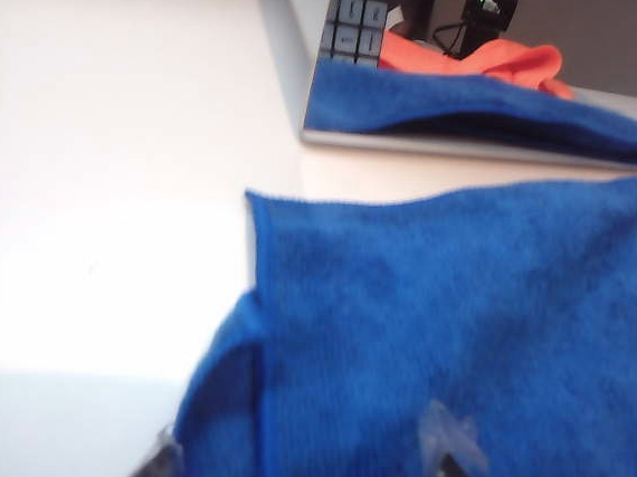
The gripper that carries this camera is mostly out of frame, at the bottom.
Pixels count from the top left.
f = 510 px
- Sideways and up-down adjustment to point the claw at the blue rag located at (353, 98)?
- 0.9 centimeters right, 3.9 centimeters up
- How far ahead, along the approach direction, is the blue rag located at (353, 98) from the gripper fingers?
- around 14.0 centimeters
